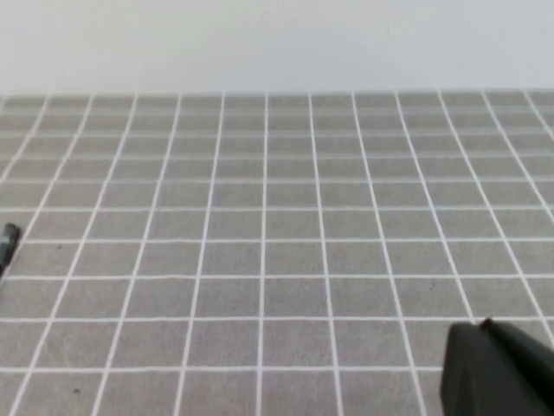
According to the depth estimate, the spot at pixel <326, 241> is 45.0 centimeters from the camera.
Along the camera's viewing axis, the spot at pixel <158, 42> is 56.1 centimeters out.
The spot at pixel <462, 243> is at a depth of 44.6 centimeters.
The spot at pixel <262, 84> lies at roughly 61.2 centimeters from the camera.
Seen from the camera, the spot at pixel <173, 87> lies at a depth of 60.7 centimeters.
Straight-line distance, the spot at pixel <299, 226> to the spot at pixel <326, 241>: 3.0 centimeters.
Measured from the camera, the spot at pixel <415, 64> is 59.1 centimeters away.
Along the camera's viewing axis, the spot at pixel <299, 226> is 46.5 centimeters out.
